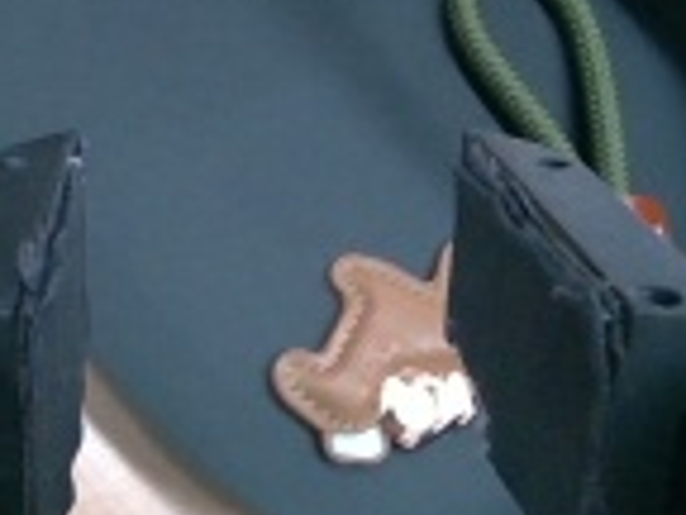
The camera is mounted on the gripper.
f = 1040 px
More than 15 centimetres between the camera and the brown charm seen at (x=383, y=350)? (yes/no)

Yes.

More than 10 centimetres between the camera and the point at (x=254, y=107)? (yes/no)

Yes.

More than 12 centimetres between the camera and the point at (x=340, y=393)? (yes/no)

Yes.

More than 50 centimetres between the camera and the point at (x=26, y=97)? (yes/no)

No.

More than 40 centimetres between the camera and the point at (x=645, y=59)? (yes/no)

No.

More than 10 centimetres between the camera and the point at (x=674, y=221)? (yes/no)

Yes.

